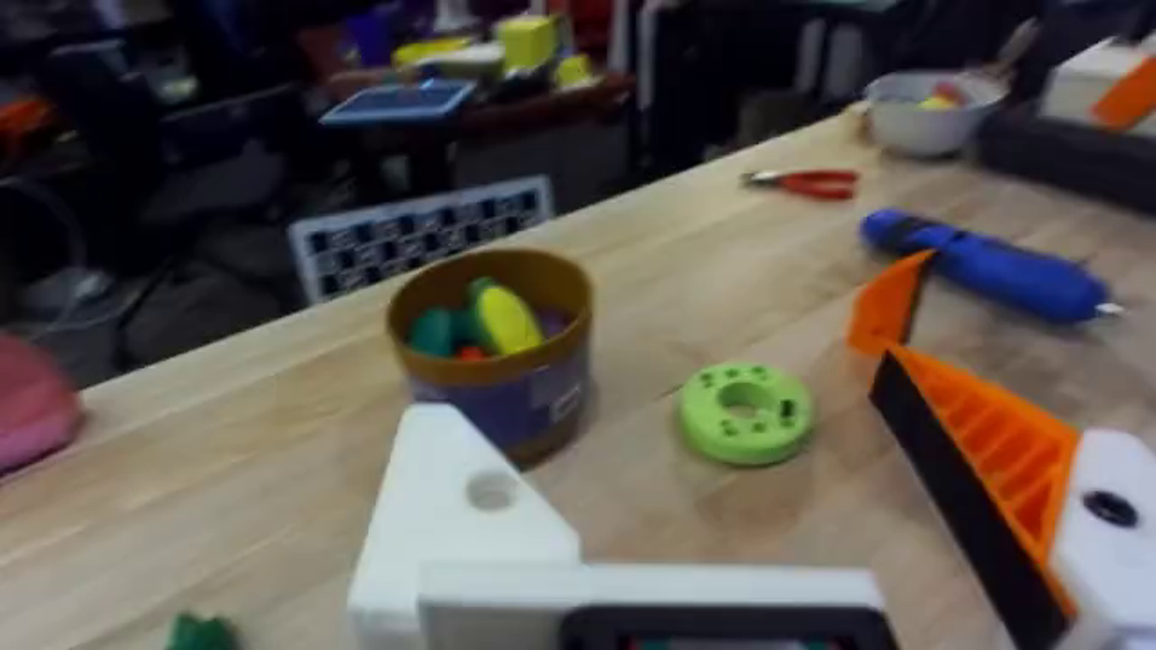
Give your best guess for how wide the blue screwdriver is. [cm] ~4.8 centimeters.
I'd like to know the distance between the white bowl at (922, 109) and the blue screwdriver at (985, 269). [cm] ~31.0 centimeters.
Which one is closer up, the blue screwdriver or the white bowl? The blue screwdriver.
